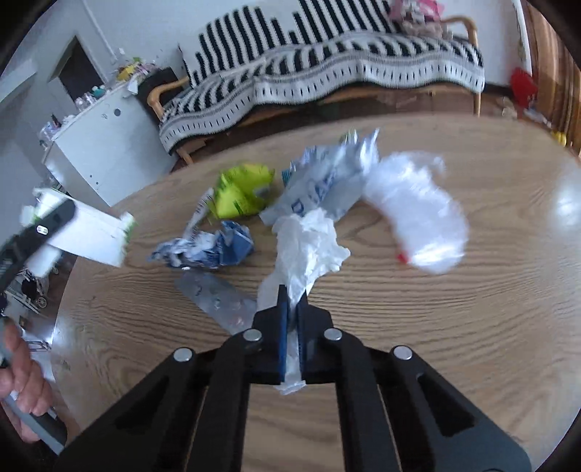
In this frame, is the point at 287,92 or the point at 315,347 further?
the point at 287,92

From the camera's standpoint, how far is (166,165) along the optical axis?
1548 millimetres

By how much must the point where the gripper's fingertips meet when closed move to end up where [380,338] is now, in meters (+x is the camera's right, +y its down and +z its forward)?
(0.059, 0.032, 0.002)

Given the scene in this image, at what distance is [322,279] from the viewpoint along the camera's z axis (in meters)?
0.173

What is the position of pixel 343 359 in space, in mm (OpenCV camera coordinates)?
(17, 40, 64)

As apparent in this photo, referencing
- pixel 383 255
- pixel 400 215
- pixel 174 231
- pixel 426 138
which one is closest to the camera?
pixel 400 215

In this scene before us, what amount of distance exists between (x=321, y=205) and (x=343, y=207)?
18 millimetres

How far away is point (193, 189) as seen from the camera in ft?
1.083

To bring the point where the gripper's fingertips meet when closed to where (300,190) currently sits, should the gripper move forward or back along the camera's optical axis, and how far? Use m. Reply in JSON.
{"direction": "forward", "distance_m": 0.044}

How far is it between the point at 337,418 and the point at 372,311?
0.081 m

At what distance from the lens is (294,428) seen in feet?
0.362

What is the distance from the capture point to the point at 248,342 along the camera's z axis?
7.0 centimetres

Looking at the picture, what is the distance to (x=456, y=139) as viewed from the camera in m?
0.211

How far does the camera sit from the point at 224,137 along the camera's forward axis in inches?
61.44

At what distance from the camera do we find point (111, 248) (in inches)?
5.68

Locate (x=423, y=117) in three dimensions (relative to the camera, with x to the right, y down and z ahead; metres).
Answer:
(0.199, -0.181, 0.255)

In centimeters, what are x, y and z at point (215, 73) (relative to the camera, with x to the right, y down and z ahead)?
(-49.2, -106.7, 108.6)

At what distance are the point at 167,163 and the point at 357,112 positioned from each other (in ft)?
4.903

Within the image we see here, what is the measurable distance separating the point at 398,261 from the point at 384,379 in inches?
4.50

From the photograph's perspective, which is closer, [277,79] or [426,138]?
[426,138]

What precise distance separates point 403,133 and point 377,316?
23.8 cm

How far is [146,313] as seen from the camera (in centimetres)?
21.3

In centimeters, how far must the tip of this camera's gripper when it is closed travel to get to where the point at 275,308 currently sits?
3.7

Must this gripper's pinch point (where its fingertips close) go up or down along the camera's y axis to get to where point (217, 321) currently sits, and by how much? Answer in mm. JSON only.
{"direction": "down", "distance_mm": 37}

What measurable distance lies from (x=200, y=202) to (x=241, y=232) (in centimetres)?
14.0

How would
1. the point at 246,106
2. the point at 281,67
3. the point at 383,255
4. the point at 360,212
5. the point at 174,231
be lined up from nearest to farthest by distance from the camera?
the point at 383,255 < the point at 360,212 < the point at 174,231 < the point at 281,67 < the point at 246,106

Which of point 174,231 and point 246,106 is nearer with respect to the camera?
point 174,231
